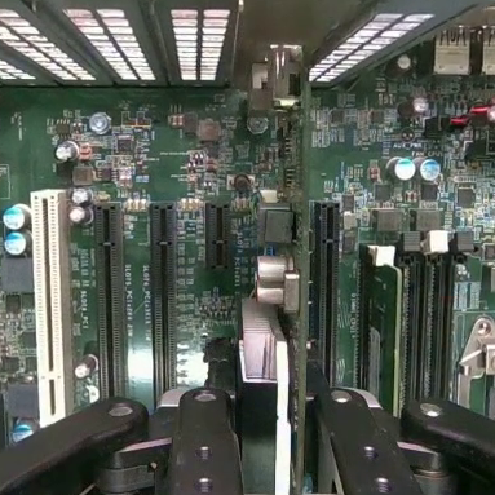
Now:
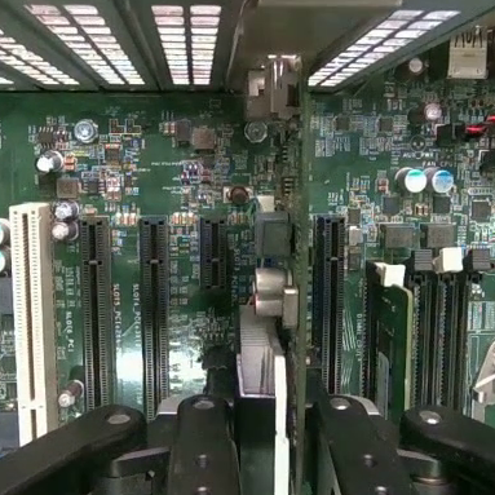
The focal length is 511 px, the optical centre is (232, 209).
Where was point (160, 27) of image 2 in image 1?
[176, 28]
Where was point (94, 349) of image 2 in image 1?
[108, 325]
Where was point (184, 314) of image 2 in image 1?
[190, 293]
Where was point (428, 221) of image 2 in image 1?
[417, 207]
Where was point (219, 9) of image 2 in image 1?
[228, 13]
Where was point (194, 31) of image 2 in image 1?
[205, 31]
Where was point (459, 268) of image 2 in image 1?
[445, 249]
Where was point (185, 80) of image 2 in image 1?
[193, 76]
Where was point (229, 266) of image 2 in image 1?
[232, 249]
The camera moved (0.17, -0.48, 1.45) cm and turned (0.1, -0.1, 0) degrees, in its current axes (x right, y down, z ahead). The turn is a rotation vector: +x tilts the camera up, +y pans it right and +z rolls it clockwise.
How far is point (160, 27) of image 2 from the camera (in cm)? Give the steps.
In image 1: (176, 28)
Lens distortion: small
With the camera's turn undone = (176, 28) rotated by (-0.1, 0.1, 0) degrees = (177, 29)
Parallax in x = 177 - 160 = 17 px
Pixels from centre = 177 - 232 = -55 px
Depth = (focal length · move right - pixels from centre · move ahead) / parallax = (511 · 0.17 - (-55) · 1.45) / 17 = (86.87 - (-79.75)) / 17 = 166.62 / 17 = 9.8 cm
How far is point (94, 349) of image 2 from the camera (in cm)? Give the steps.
In image 1: (108, 325)
Lens distortion: small
With the camera's turn undone = (108, 325) rotated by (-0.1, 0.1, 0) degrees = (109, 326)
Parallax in y = 326 - 349 = -23 px
Pixels from centre = 326 - 209 = 117 px
Depth = (focal length · move down - pixels from centre · move ahead) / parallax = (511 · (-0.48) - 117 · 1.45) / (-23) = (-245.28 - 169.65) / (-23) = -414.93 / (-23) = 18.0 cm
